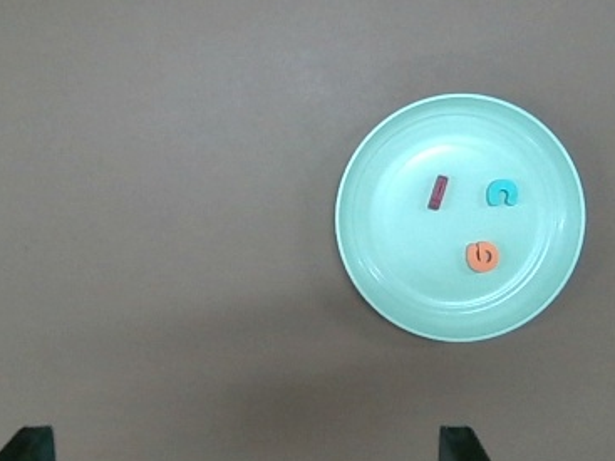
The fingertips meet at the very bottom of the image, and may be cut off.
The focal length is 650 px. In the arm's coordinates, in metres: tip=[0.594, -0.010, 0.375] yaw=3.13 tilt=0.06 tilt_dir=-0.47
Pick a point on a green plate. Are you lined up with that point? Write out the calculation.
Green plate: at (403, 247)
Spot straight below the gripper: (302, 241)
Offset right in the picture ≈ 0.082 m
Offset up in the picture ≈ -0.005 m
Picture right, in the arm's axes = (cos(yaw), sin(yaw)) = (cos(3.13), sin(3.13)) = (-1.000, 0.012)
Picture up, in the arm's axes = (-sin(yaw), cos(yaw)) = (-0.012, -1.000)
Move = offset right * picture right + offset up * picture up = 0.082 * (-1.000, 0.012) + (-0.005) * (-0.012, -1.000) = (-0.082, 0.006) m
Target = tip + move = (0.594, -0.010) + (-0.082, 0.006) = (0.512, -0.004) m
Length of the move = sqrt((-0.082)^2 + 0.006^2) = 0.082 m
Lined up (within 0.02 m)? 0.082 >= 0.02, so no
